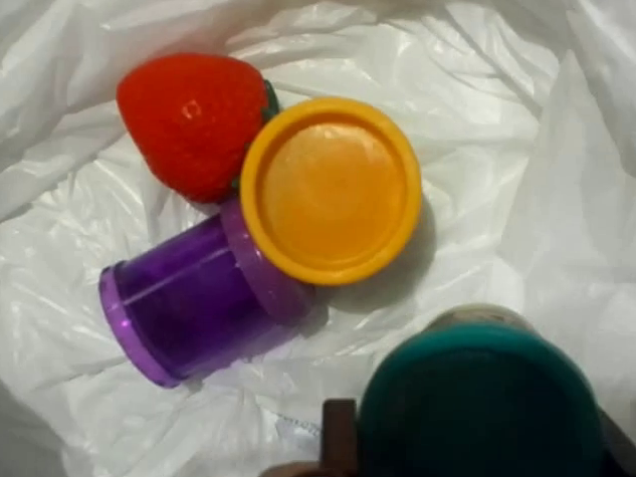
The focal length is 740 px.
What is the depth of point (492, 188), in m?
0.249
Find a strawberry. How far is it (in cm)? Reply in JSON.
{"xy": [197, 99], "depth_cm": 21.9}
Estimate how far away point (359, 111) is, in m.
0.201
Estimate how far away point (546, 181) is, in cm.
23.5
